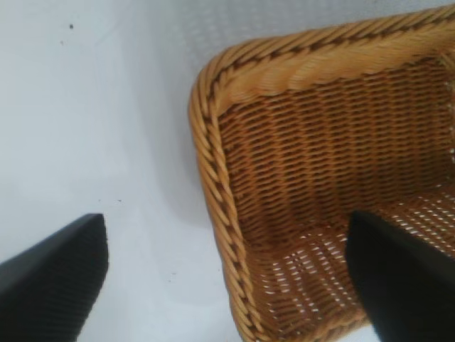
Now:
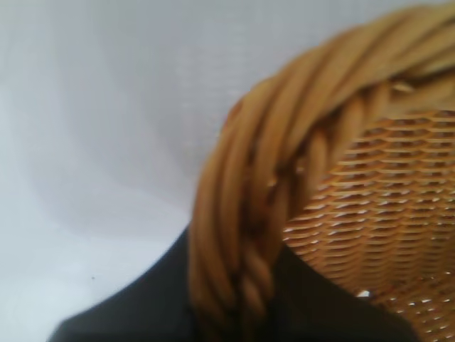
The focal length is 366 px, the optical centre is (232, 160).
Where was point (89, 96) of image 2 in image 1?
[167, 53]
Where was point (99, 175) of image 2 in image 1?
[155, 114]
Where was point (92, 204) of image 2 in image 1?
[142, 135]
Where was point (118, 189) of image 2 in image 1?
[164, 129]
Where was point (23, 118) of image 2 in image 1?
[119, 54]
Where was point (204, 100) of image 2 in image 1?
hidden
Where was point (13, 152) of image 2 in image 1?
[104, 76]
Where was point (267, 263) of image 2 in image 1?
on the gripper
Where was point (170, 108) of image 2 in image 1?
hidden
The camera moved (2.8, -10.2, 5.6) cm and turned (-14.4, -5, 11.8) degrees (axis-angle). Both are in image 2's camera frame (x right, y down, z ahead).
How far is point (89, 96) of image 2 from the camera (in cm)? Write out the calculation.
Same point in image 1: (167, 53)
Lens distortion: small
Corrected for the turn = (167, 53) rotated by (14.4, 5, -11.8) degrees = (162, -39)
Disparity in y = -39 - 96 = -135 px
Pixels from centre = -39 - 160 = -199 px
Depth = (focal length * move down - pixels from centre * move ahead) / disparity = (366 * (-10.2) - (-199) * 5.6) / (-135) = (-3733.2 - (-1114.4)) / (-135) = -2618.8 / (-135) = 19.4 cm
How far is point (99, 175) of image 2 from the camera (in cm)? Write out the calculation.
Same point in image 1: (155, 114)
Lens distortion: small
Corrected for the turn = (155, 114) rotated by (14.4, 5, -11.8) degrees = (166, 32)
Disparity in y = 32 - 175 = -143 px
Pixels from centre = 32 - 160 = -128 px
Depth = (focal length * move down - pixels from centre * move ahead) / disparity = (366 * (-10.2) - (-128) * 5.6) / (-143) = (-3733.2 - (-716.8)) / (-143) = -3016.4 / (-143) = 21.1 cm
